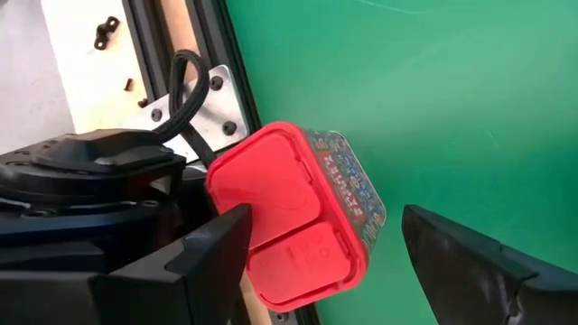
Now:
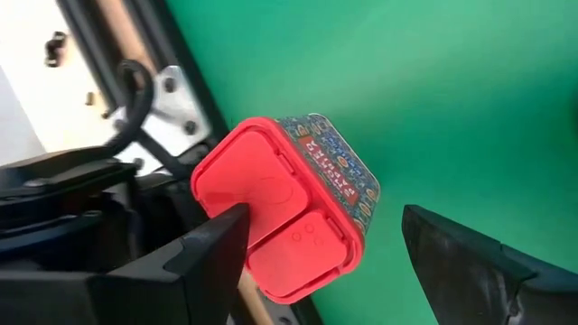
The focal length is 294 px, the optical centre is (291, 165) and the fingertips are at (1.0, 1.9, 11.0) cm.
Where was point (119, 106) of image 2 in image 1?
[160, 95]
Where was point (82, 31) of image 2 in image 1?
[138, 19]
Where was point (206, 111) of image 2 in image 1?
[245, 115]
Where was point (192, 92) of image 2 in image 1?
[237, 94]
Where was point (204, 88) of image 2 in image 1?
[248, 93]
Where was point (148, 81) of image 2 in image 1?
[204, 74]
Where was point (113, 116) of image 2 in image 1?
[150, 104]
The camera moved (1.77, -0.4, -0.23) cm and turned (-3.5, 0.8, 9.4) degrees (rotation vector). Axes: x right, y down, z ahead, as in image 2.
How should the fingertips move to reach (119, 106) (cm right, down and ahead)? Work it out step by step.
Match in image 1: (160, 95)
Lens distortion: small
Corrected for the turn = (160, 95) rotated by (3.5, -0.8, -9.4) degrees = (142, 99)
Parallax in x = 142 − 119 = 23 px
Pixels from centre = 142 − 291 = -149 px
Depth = (focal length × move right − pixels from centre × move ahead) ÷ parallax = (294 × 1.77 − (-149) × (-0.23)) ÷ 23 = (520.38 − 34.27) ÷ 23 = 486.11 ÷ 23 = 21.1 cm
Right of the camera ≈ -12.5 cm
Down from the camera ≈ -4.3 cm
Offset = (right, down, depth) − fingertips = (-12.5, -4.3, 21.1) − (1.0, 1.9, 11.0) = (-13.5, -6.2, 10.1) cm
Between the fingers? no
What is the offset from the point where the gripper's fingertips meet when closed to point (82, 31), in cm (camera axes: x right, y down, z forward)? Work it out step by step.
Match in image 1: (138, 19)
Lens distortion: small
Corrected for the turn = (138, 19) rotated by (3.5, -0.8, -9.4) degrees = (104, 23)
Parallax in x = 104 − 82 = 22 px
Pixels from centre = 104 − 291 = -187 px
Depth = (focal length × move right − pixels from centre × move ahead) ÷ parallax = (294 × 1.77 − (-187) × (-0.23)) ÷ 22 = (520.38 − 43.01) ÷ 22 = 477.37 ÷ 22 = 21.7 cm
Right of the camera ≈ -15.7 cm
Down from the camera ≈ -10.1 cm
Offset = (right, down, depth) − fingertips = (-15.7, -10.1, 21.7) − (1.0, 1.9, 11.0) = (-16.7, -12.0, 10.7) cm
Between the fingers? no
